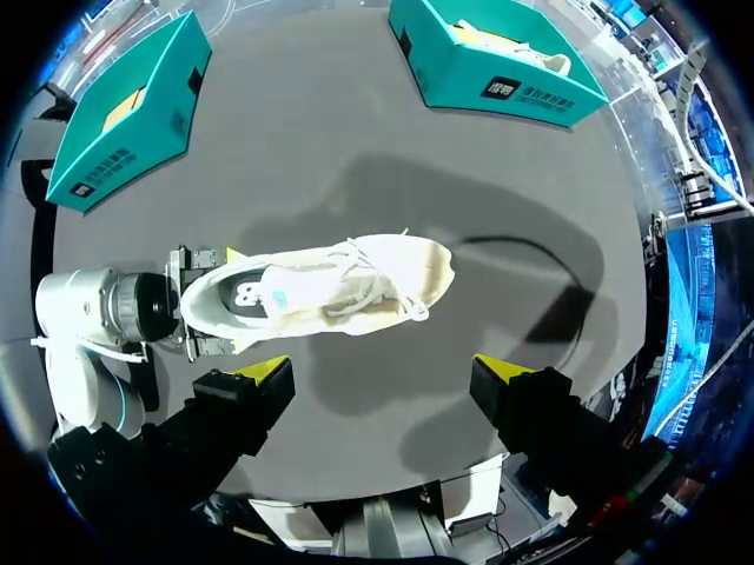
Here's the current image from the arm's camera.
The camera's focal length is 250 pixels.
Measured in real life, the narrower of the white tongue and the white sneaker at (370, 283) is the white tongue.
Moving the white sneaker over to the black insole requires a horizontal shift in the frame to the left.
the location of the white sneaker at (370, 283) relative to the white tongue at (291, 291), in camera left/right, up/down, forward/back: 2.7 inches to the right, 0.3 inches up and 0.7 inches forward
